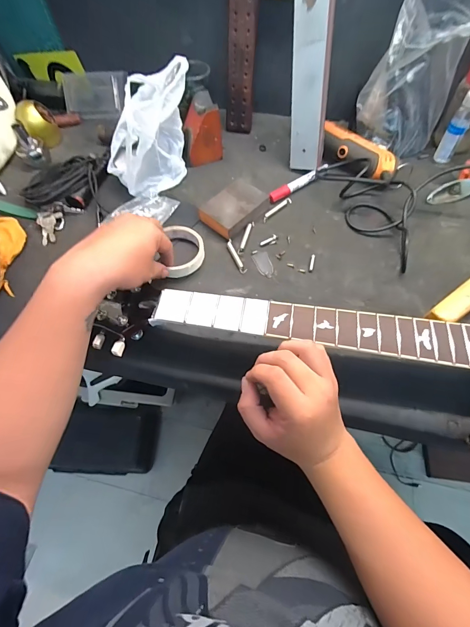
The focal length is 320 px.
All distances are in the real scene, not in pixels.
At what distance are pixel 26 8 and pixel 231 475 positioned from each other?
97.5cm

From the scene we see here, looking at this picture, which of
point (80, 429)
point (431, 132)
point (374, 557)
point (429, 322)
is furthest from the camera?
point (80, 429)

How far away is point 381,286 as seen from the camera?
46.6 cm

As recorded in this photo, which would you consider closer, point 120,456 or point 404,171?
point 404,171

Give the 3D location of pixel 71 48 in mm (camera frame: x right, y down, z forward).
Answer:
(-340, -552, 668)

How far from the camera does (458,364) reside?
340mm

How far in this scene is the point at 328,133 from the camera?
57.6 cm

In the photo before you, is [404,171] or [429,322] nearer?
[429,322]

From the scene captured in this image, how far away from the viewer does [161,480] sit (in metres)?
1.042

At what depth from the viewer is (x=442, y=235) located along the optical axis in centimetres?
50.7

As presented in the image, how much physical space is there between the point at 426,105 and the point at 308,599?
2.426ft

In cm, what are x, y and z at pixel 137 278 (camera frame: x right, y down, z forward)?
(-11.5, -4.2, 38.0)

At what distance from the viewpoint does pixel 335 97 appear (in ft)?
2.135

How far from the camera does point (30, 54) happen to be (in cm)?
69.7

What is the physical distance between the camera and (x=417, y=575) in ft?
0.964

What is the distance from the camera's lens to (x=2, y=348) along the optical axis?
31.8 cm

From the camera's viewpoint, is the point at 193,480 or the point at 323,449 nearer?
the point at 323,449

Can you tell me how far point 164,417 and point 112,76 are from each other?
969mm

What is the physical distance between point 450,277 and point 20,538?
600 millimetres

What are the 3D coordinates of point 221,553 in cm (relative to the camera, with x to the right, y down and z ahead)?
(-1.4, 25.6, 34.1)

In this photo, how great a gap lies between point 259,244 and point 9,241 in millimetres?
403

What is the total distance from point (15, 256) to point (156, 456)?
31.52 inches

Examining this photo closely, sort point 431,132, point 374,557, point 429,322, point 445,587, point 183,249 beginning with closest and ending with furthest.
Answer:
point 445,587, point 374,557, point 429,322, point 183,249, point 431,132
